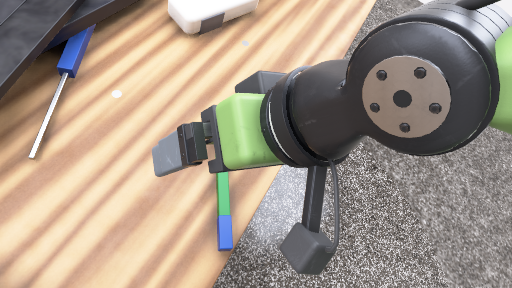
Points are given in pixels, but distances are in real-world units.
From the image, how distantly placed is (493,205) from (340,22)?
1.465 meters

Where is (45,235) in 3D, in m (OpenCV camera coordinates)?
(-0.282, 0.123, 0.438)

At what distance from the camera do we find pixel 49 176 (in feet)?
1.558

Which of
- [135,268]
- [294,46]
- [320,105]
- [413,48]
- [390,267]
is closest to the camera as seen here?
[413,48]

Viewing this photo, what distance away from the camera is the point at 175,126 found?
568 millimetres

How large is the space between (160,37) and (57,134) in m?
0.273

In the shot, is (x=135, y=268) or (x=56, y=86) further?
(x=56, y=86)

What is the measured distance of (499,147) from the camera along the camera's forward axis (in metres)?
1.918

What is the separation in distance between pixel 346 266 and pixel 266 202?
411 millimetres

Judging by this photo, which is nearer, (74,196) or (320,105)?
(320,105)

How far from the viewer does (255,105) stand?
22.2cm

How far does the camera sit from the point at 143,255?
458 millimetres

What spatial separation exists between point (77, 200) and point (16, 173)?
9.3cm

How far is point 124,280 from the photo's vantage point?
43.8cm

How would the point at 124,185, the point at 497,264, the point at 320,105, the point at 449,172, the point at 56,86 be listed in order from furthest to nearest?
the point at 449,172 → the point at 497,264 → the point at 56,86 → the point at 124,185 → the point at 320,105

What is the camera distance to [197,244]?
484mm

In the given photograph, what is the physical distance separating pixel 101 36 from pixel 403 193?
4.767ft

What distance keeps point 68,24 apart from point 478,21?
0.598m

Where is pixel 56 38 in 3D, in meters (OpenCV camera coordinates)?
(-0.331, -0.175, 0.543)

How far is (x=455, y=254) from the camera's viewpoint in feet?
4.878

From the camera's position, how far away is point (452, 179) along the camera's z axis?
66.95 inches

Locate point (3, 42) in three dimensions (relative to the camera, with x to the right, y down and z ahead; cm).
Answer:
(-36.5, -14.7, 47.2)

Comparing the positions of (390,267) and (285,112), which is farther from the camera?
(390,267)
